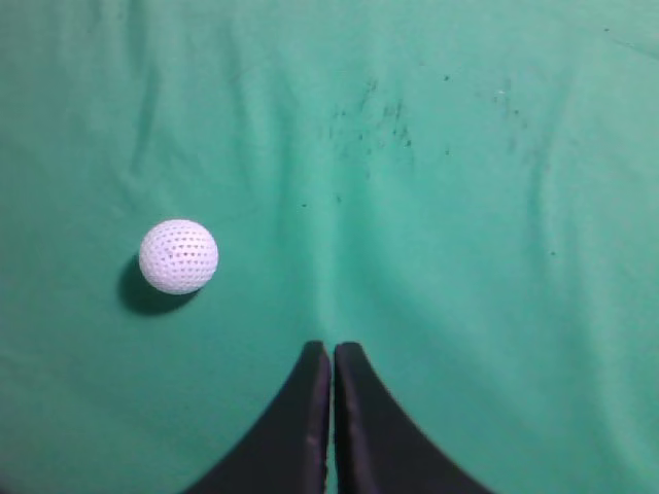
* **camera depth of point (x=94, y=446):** 281 mm
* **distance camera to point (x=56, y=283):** 298 mm
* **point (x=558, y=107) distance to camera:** 290 mm
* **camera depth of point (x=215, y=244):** 293 mm
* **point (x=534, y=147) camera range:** 287 mm
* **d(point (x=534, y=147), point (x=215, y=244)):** 190 mm
